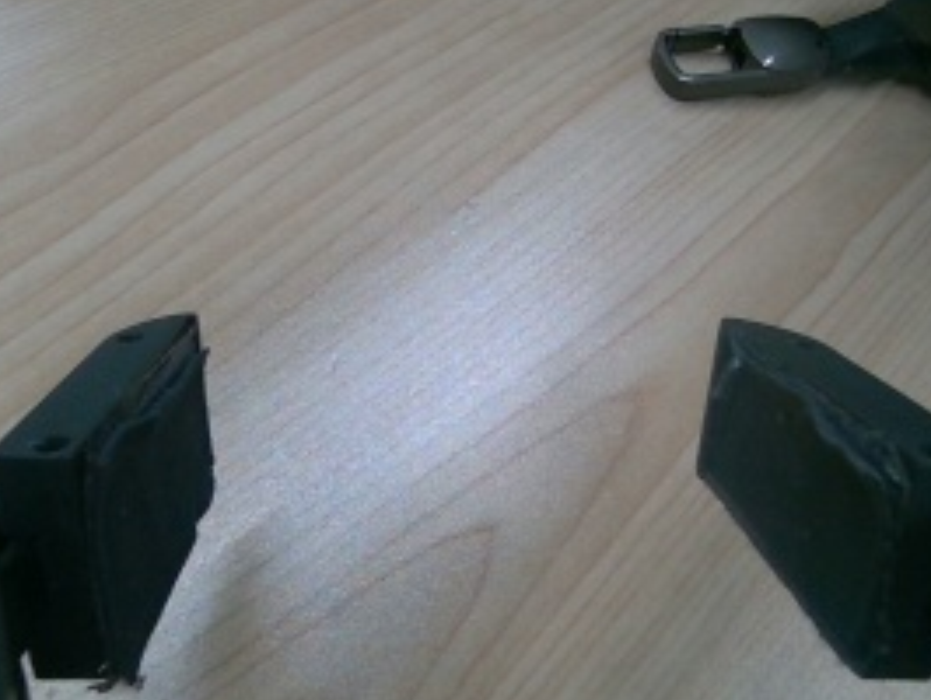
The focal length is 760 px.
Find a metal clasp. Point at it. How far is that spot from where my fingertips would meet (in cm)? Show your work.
Where the fingertips would meet: pixel (443, 345), depth ≈ 10.8 cm
Metal clasp: pixel (771, 50), depth ≈ 18.4 cm
Forward = object depth - fingertip depth = 18.4 - 10.8 = 7.6 cm
Right of the fingertips ≈ 8.3 cm
Down from the fingertips ≈ -7.5 cm
Distance = sqrt(forward^2 + right^2 + down^2) = sqrt(7.6^2 + 8.3^2 + (-7.5)^2) = 13.5 cm
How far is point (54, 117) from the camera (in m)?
0.169
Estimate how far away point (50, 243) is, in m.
0.151
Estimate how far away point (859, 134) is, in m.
0.183
